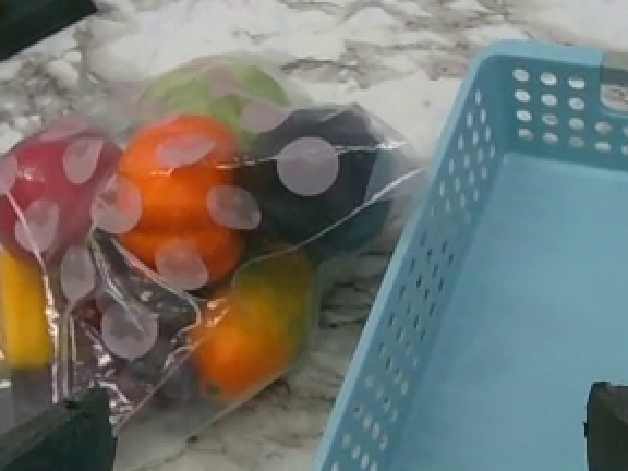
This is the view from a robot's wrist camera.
The camera is separated from the spot at pixel <437, 256> by 0.439m.
The additional distance from the camera to the spot at pixel <14, 182>, beyond the spot at pixel <626, 435>, is 0.313m.
In camera coordinates, the spot at pixel <439, 411> has a depth of 0.438m.
From the camera's viewpoint, the closer of the spot at pixel <319, 395> and the spot at pixel <611, 20> is the spot at pixel <319, 395>.
